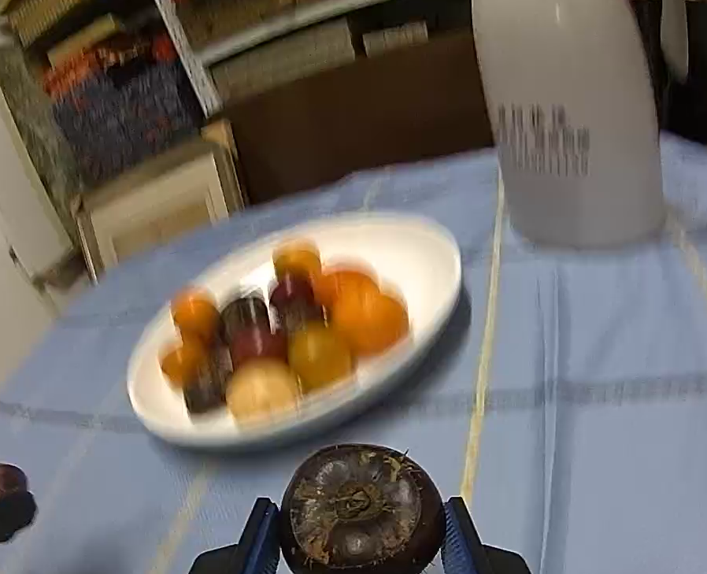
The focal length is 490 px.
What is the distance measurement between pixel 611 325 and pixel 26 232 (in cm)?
160.2

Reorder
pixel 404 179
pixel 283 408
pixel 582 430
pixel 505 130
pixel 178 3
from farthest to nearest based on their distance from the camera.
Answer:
1. pixel 178 3
2. pixel 404 179
3. pixel 505 130
4. pixel 283 408
5. pixel 582 430

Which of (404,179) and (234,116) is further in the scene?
(234,116)

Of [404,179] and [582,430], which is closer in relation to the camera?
[582,430]

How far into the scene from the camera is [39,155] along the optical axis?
4.448 ft

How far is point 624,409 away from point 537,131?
202mm

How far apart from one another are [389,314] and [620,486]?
16.0 centimetres

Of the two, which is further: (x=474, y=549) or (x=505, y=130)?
(x=505, y=130)

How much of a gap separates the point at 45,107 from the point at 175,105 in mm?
550

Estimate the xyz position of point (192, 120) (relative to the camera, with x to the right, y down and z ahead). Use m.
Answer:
(-0.467, -0.509, 1.329)

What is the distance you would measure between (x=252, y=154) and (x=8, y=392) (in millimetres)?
890

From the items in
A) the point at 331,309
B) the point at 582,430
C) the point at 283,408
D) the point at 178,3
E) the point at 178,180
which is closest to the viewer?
the point at 582,430

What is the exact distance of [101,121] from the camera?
139.0 cm

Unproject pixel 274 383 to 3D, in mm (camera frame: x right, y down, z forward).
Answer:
(-43, 52, 259)

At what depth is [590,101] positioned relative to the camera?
0.943 ft

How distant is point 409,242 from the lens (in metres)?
0.384

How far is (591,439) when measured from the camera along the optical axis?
0.203 metres

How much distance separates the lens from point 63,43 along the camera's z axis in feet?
4.172

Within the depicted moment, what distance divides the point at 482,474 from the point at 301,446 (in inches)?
4.18

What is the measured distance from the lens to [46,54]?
130.7cm

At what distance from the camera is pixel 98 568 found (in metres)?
0.225

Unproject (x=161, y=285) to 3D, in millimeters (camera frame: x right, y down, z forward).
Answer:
(-243, -9, 584)

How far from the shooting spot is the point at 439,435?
239mm
